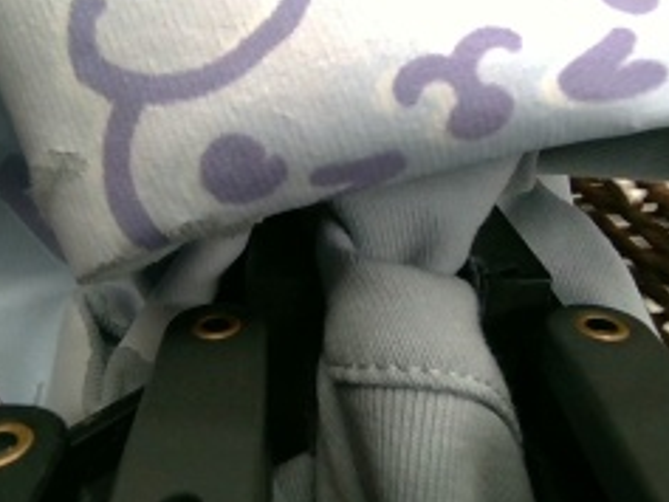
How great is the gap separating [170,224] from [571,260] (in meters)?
0.06

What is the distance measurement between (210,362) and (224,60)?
33 millimetres

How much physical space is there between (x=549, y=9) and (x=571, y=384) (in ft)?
0.14

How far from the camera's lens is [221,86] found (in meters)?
0.07

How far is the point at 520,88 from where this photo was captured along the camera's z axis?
65mm

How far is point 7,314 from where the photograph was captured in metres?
0.11

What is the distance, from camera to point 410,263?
7.9cm

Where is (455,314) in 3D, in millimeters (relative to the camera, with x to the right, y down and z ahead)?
(15, 8, 75)

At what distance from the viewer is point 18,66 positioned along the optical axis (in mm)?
66

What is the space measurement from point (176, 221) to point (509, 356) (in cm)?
4.6

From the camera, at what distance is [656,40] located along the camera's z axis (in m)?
0.07

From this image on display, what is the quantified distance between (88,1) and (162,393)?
0.04 meters

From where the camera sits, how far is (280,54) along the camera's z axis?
0.212ft

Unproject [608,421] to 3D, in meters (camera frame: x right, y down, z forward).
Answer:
(0.027, 0.017, 0.063)

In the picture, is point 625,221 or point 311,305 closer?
point 311,305

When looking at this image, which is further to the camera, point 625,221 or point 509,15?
point 625,221

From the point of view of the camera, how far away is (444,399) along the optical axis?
6.9 centimetres

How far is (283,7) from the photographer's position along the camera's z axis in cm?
6.5

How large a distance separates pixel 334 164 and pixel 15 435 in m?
0.04

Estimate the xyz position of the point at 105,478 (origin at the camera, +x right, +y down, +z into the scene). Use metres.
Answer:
(-0.026, 0.026, 0.069)
